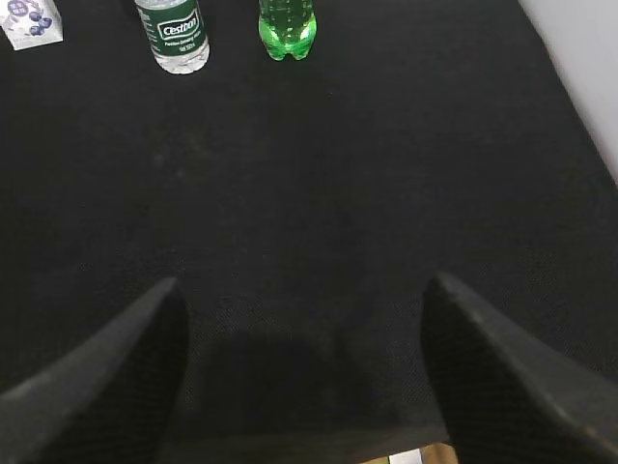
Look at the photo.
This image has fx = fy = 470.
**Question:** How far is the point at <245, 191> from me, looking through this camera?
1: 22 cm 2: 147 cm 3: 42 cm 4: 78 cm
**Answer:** 3

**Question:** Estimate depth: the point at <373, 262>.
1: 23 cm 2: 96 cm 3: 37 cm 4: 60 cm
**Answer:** 3

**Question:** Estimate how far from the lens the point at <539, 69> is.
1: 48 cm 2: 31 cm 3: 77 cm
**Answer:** 1

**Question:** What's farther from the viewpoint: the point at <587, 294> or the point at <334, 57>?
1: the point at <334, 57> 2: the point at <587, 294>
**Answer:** 1

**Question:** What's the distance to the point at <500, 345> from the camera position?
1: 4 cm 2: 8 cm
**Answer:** 2

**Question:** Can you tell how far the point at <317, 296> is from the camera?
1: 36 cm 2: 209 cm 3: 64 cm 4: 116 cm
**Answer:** 1

